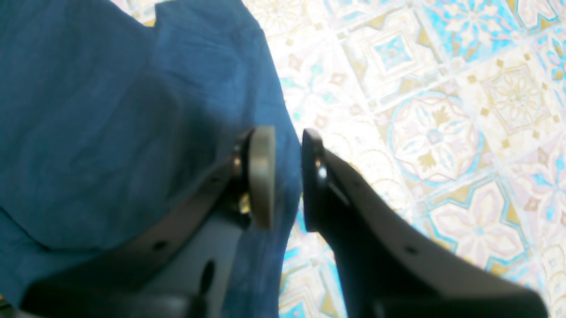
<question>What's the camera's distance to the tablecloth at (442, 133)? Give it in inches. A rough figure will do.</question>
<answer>9 inches</answer>
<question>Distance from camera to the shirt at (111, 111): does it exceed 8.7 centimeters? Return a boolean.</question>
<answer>true</answer>
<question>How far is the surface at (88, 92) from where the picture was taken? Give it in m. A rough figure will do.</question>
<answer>0.21 meters</answer>
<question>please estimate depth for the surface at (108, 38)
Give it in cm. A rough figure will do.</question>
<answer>23 centimeters</answer>
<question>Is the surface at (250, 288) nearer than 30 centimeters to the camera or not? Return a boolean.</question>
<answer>true</answer>
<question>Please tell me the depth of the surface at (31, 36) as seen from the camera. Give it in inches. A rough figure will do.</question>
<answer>9 inches</answer>
